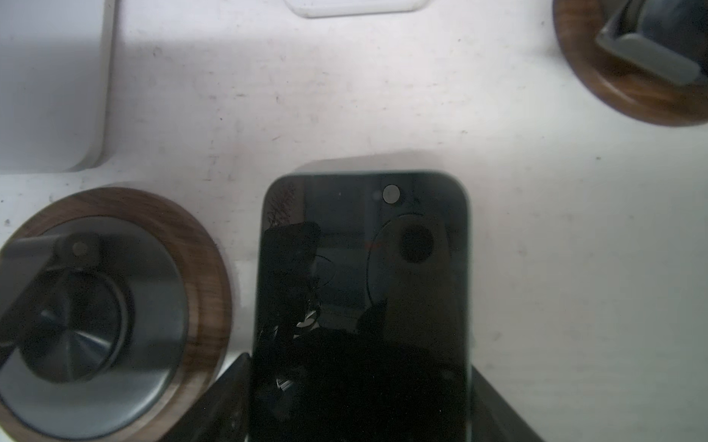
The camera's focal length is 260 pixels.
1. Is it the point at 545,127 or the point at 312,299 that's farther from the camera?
The point at 545,127
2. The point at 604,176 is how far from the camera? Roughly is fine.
11 cm
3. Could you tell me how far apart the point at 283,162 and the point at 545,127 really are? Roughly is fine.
11 cm
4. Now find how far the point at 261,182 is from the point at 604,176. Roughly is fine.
14 cm
